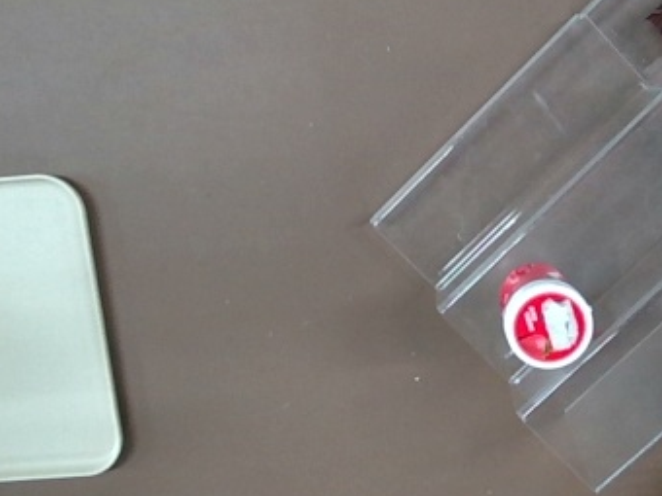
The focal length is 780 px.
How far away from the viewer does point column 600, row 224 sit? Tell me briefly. Estimated at 59.0 centimetres.
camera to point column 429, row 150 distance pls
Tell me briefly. Looks like 60.5 centimetres.
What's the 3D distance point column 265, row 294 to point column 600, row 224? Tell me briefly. Somewhere around 27.8 centimetres.
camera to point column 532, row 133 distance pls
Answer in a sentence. Its depth is about 58.7 centimetres.
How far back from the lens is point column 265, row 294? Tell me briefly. Looks like 65.1 centimetres.
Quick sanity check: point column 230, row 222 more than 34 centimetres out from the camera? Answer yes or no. Yes
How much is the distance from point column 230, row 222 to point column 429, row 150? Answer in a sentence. I'd say 17.1 centimetres.
